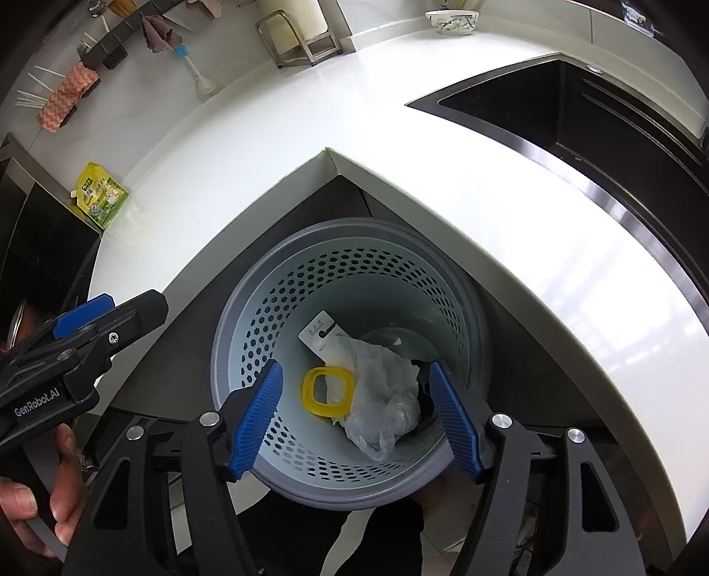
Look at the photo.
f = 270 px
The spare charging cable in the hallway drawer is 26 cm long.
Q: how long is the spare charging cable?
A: The spare charging cable is 26 cm long.
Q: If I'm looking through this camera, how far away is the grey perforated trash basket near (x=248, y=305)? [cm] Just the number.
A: 29.1
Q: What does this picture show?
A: A view from a gripper looking down into a grey bin with a bit of rubbish in it, beside a white kitchen countertop.
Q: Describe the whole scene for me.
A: A gripper with blue-padded fingers is held over a grey perforated bin in the corner of a white kitchen counter. The bin holds a crumpled clear plastic bag, a yellow ring-like piece and a white tag. There's a black sink on the right, and a hand is visible at the lower left.
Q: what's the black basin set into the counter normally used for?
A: It's a sink, used for washing dishes and food.
